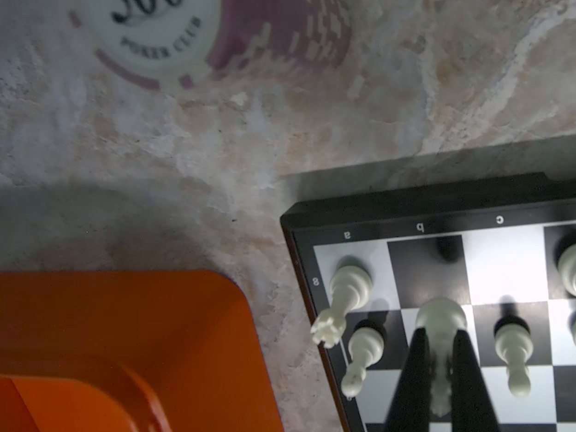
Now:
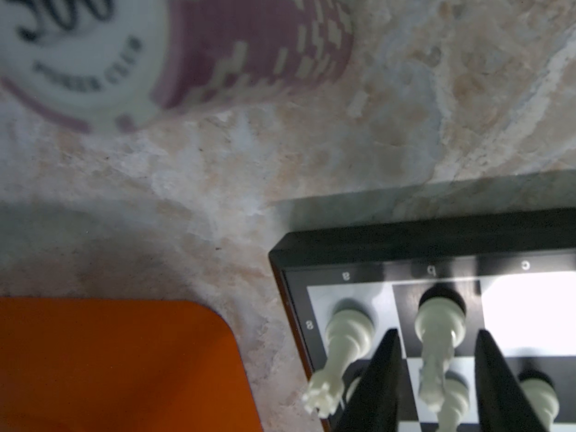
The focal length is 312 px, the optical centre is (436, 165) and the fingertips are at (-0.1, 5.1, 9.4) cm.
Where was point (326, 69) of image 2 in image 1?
[329, 54]
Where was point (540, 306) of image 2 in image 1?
[514, 257]
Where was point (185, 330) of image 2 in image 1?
[205, 293]
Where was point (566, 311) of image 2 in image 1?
[535, 260]
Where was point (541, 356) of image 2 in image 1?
[518, 303]
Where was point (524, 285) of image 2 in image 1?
[500, 238]
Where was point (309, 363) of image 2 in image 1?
[314, 313]
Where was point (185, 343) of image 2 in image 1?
[205, 303]
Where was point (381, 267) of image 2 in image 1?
[377, 225]
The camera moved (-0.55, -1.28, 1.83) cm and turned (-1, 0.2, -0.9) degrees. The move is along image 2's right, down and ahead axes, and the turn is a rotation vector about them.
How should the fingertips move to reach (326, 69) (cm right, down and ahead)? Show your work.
Same point in image 1: (329, 54)
Lens distortion: small, but non-square pixels can throw off triangulation
Depth by eye ≈ 9.4 cm
Right of the camera ≈ -3.3 cm
Down from the camera ≈ -2.7 cm
From the fingertips = (right, down, depth) - fingertips = (-3.3, -2.7, 9.4) - (-0.1, 5.1, 9.4) = (-3.2, -7.8, 0.0) cm
Between the fingers? no
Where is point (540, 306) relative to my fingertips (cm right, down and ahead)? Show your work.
Same point in image 1: (514, 257)
Lens distortion: small
Corrected for the turn = (514, 257) rotated by (1, -0.2, 0.9) degrees = (511, 252)
Parallax in y = 252 - 306 = -54 px
Pixels from centre = 252 - 165 = 87 px
Depth = (focal length * move down - pixels from centre * move ahead) / parallax = (312 * (-1.28) - 87 * 1.83) / (-54) = (-399.36 - 159.21) / (-54) = -558.57 / (-54) = 10.3 cm
Right of the camera ≈ 3.4 cm
Down from the camera ≈ 4.3 cm
From the fingertips = (right, down, depth) - fingertips = (3.4, 4.3, 10.3) - (-0.1, 5.1, 9.4) = (3.5, -0.8, 0.9) cm
Between the fingers? maybe
